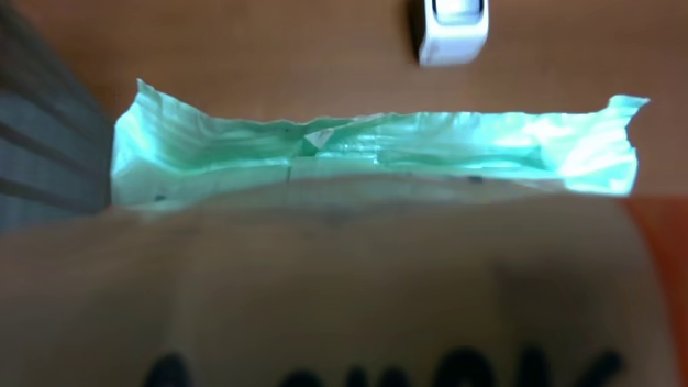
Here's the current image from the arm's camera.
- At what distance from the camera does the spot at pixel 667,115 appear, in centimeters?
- About 55.9cm.
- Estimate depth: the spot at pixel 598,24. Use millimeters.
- About 576mm.
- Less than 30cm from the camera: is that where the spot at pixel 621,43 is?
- Nope.
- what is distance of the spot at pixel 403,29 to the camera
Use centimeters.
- About 52.9cm.
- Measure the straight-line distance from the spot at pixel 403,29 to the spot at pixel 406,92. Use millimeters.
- About 103mm.
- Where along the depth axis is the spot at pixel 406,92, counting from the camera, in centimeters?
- About 50.8cm.
